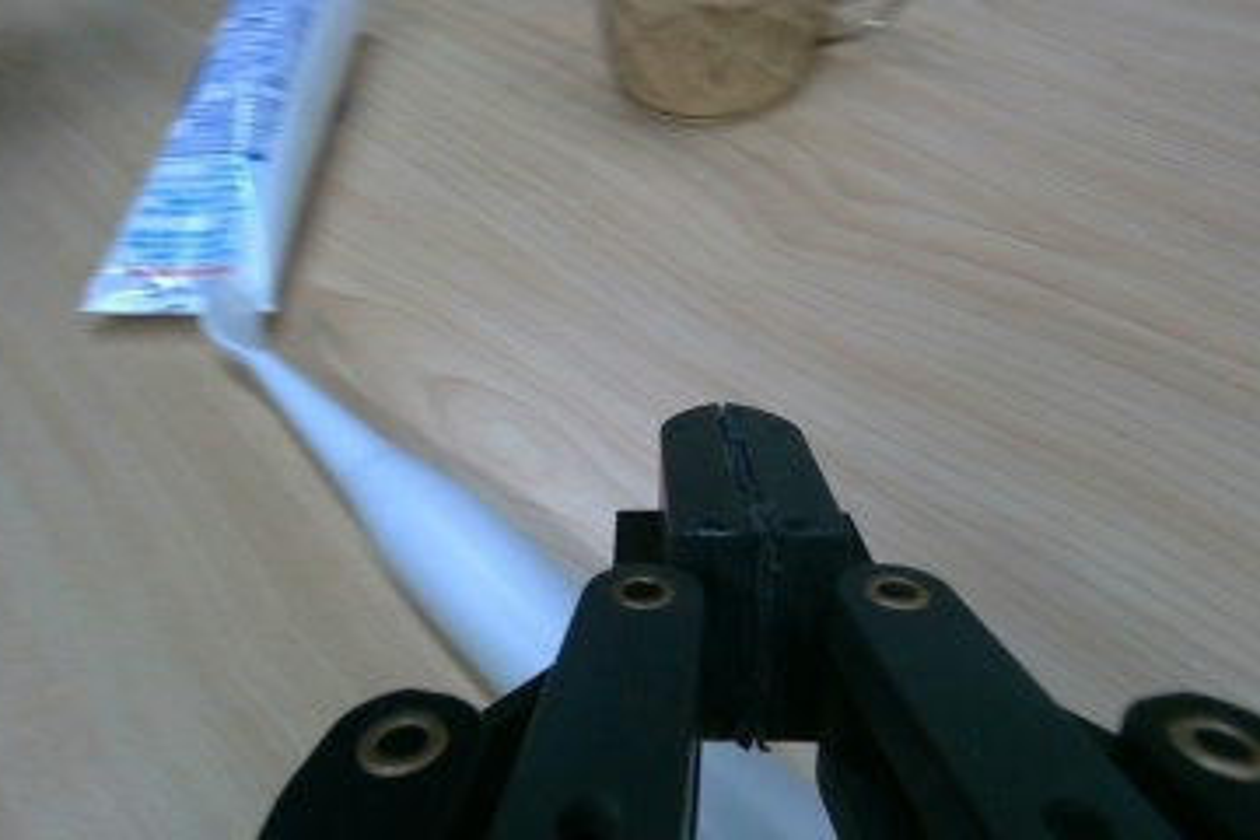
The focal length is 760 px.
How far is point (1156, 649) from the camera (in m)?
0.143
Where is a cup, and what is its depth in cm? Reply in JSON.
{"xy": [708, 57], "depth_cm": 22.6}
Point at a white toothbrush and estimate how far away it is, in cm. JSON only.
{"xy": [484, 586], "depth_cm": 16.2}
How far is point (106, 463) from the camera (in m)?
0.197
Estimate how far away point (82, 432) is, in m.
0.204
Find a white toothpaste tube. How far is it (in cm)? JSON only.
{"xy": [204, 236], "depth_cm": 21.9}
